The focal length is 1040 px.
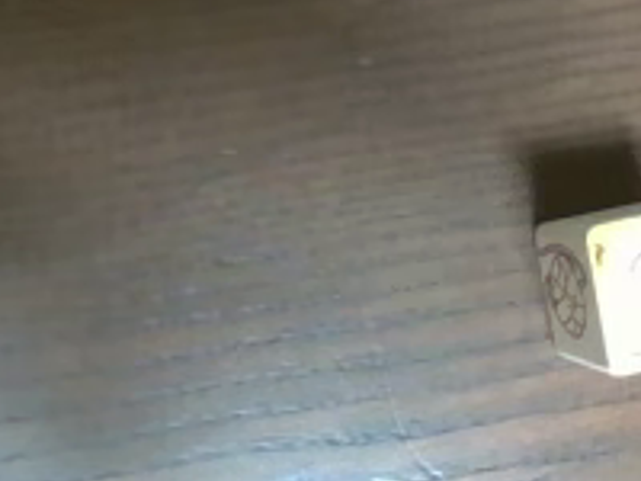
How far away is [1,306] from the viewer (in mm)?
218

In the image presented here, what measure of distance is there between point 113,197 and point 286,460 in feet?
0.22

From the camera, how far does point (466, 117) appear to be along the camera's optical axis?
23.1 centimetres

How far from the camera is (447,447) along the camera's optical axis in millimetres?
233

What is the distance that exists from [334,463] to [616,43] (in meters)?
0.11

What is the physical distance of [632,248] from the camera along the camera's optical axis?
206mm

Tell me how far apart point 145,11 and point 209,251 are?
5.3 cm

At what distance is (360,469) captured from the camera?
0.23 m

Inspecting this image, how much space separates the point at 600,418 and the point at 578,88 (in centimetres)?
7.4

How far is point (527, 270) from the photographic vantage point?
234 mm

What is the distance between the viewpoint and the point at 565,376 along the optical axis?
236 millimetres

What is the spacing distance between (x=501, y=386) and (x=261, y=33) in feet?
0.31

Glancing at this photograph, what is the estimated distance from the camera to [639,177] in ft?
0.78

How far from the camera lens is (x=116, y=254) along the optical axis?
0.725 ft

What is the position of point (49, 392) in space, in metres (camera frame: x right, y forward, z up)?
(-0.055, 0.220, -0.031)

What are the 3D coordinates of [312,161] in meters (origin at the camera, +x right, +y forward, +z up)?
(-0.002, 0.226, 0.017)

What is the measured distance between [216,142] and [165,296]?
0.03m

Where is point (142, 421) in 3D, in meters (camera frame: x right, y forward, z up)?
(-0.037, 0.223, -0.037)
